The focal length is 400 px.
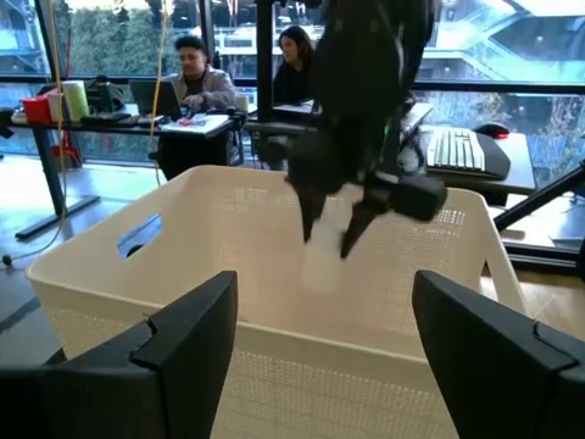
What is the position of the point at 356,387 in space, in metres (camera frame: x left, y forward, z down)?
(-0.039, 0.237, 0.101)

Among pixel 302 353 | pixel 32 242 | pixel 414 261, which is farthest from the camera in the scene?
pixel 32 242

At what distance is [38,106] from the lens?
7.040 ft

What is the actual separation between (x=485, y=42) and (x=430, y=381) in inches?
130.04

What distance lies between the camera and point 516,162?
1.036 metres

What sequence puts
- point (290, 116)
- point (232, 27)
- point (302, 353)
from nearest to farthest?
point (302, 353)
point (290, 116)
point (232, 27)

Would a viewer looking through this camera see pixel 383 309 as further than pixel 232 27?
No

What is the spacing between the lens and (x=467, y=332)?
0.262 ft

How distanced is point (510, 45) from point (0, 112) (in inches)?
133.72

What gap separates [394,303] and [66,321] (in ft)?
1.291

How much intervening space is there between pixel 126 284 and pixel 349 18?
0.319m

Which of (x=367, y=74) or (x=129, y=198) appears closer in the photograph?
(x=367, y=74)

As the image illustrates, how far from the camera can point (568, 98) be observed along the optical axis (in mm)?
2950

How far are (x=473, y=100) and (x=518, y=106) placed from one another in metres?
0.334

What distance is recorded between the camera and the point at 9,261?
226.8 centimetres

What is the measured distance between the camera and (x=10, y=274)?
2170 mm

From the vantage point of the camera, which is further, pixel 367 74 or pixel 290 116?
pixel 290 116

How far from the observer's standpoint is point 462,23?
2893mm

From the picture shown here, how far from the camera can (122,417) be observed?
0.048m

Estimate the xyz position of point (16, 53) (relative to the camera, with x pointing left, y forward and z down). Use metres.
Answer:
(2.572, 3.583, -1.550)

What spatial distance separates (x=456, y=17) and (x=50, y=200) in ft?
11.143

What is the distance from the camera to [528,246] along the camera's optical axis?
0.759 metres

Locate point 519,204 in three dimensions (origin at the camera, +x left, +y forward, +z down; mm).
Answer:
(-387, 680, -26)
